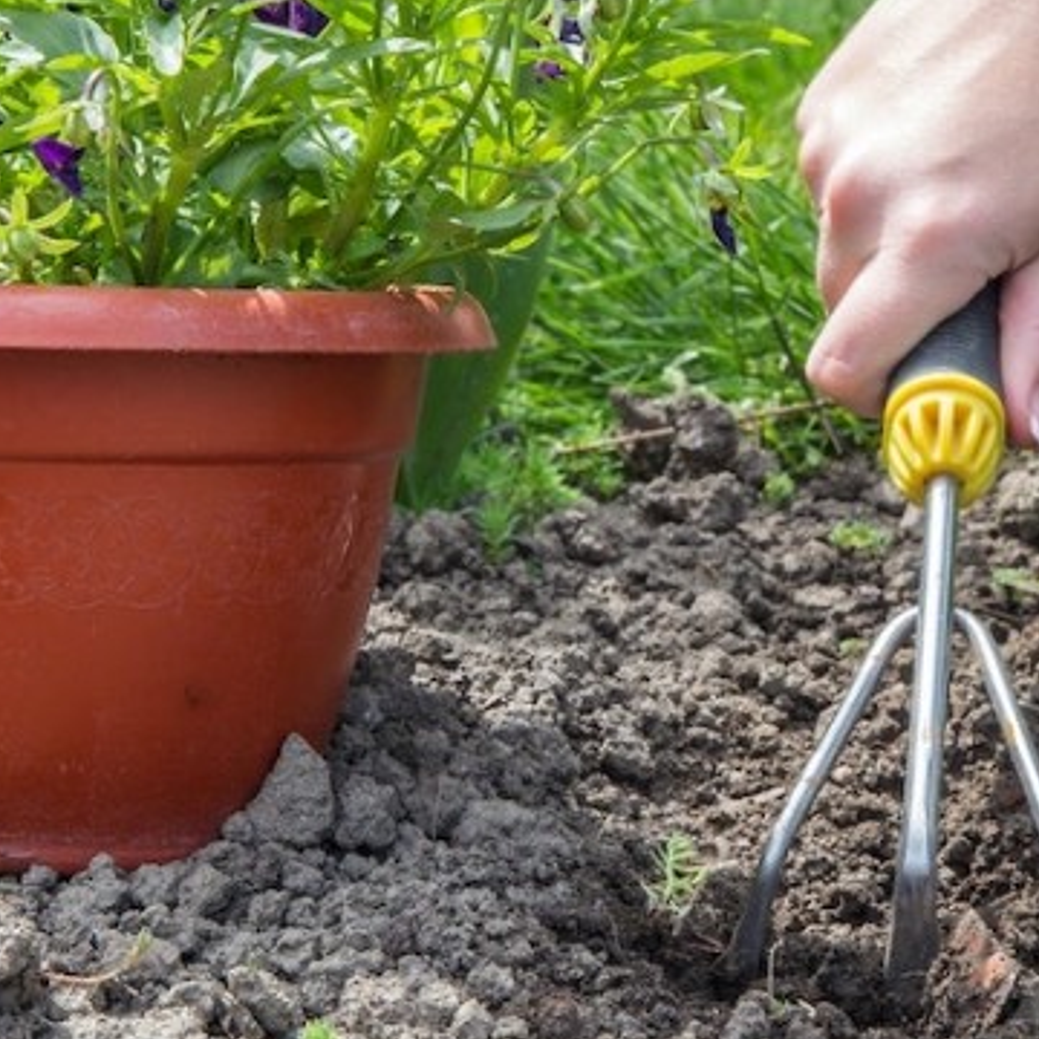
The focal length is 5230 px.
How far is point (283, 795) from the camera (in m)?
1.35
